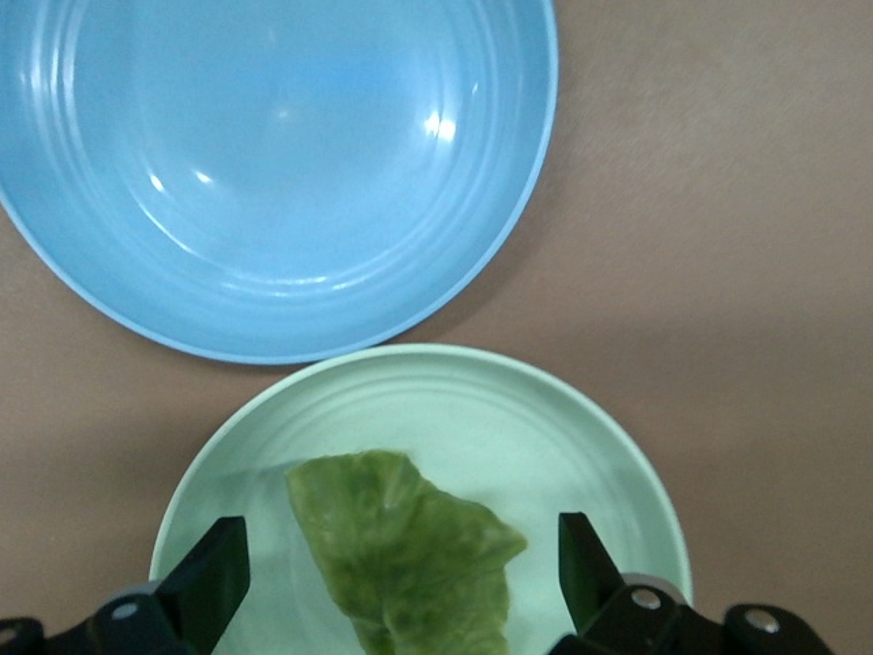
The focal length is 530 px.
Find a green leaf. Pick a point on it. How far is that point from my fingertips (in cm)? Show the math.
Where the fingertips would meet: pixel (404, 522), depth ≈ 16.4 cm
Green leaf: pixel (411, 556), depth ≈ 19.8 cm
Ahead = object depth − fingertip depth = 19.8 − 16.4 = 3.4 cm
Right of the fingertips ≈ 0.0 cm
Down from the fingertips ≈ 2.5 cm
Straight-line distance = √(ahead² + right² + down²) = √(3.4² + 0.0² + 2.5²) = 4.2 cm
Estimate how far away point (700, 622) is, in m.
0.103
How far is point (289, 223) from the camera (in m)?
0.205
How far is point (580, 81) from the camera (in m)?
0.203
